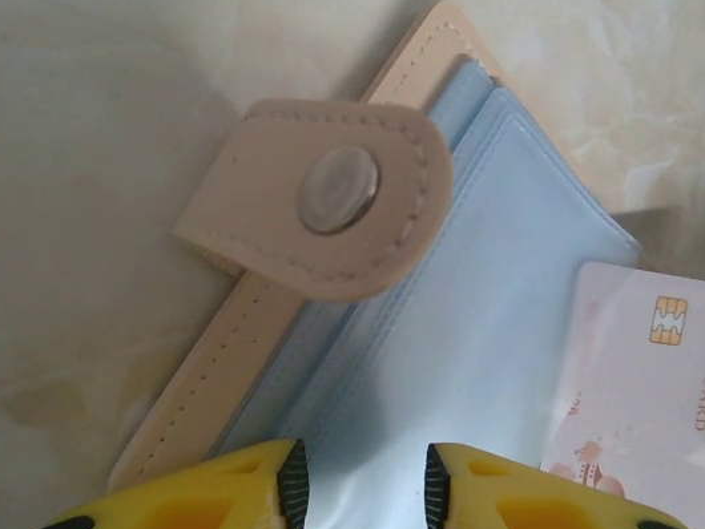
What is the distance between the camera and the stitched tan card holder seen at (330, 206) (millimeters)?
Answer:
Close to 57 millimeters.
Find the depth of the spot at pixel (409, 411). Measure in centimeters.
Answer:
Approximately 10.4 centimeters.
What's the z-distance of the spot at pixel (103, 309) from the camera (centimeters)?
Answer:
It's about 8.0 centimeters away.
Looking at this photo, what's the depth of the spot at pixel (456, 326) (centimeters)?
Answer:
10.7 centimeters or so.
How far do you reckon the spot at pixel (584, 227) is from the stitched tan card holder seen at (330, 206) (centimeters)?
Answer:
approx 8.5 centimeters
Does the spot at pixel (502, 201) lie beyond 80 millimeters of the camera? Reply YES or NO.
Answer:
YES.
